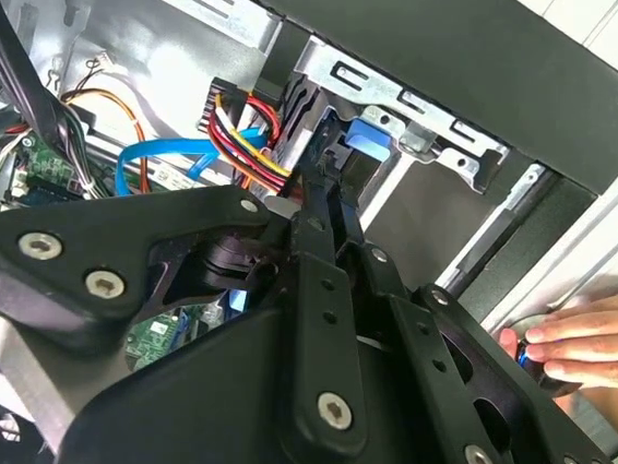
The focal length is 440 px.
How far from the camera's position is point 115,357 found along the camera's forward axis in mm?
70

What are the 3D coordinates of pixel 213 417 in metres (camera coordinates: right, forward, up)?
(-0.014, 0.062, -0.027)

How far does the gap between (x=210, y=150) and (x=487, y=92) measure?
128 millimetres

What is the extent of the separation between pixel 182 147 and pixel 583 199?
0.17 m

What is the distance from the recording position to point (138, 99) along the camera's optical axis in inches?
11.74

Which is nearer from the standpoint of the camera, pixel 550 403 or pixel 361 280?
pixel 550 403

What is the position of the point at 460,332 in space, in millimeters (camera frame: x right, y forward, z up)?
(38, 110, -25)

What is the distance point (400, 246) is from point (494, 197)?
0.11 m

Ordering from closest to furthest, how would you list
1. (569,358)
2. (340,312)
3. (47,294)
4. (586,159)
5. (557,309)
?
1. (47,294)
2. (340,312)
3. (586,159)
4. (569,358)
5. (557,309)

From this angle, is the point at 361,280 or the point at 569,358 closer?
the point at 361,280

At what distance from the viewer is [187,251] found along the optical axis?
9.5 centimetres

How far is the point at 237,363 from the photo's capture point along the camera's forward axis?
0.07 metres

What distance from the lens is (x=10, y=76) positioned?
0.17 m

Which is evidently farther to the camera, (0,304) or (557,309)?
(557,309)

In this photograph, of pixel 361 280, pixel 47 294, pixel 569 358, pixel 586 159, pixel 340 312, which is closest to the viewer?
pixel 47 294

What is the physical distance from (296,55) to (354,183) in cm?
6.0

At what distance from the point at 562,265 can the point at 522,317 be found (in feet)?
0.21

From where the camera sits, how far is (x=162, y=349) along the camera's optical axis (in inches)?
15.70

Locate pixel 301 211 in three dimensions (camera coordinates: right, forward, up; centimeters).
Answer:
(-0.2, 12.8, 0.6)

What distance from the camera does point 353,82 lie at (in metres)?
0.14

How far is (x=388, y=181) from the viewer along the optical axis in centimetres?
17.5

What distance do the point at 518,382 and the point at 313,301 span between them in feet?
0.17

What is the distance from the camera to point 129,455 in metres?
0.05
